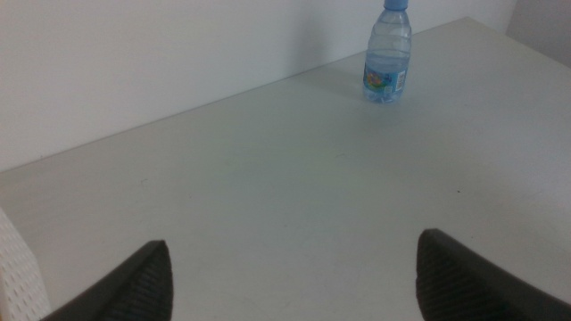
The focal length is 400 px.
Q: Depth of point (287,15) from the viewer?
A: 0.622 metres
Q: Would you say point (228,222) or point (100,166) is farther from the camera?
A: Point (100,166)
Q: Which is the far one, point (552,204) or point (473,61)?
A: Point (473,61)
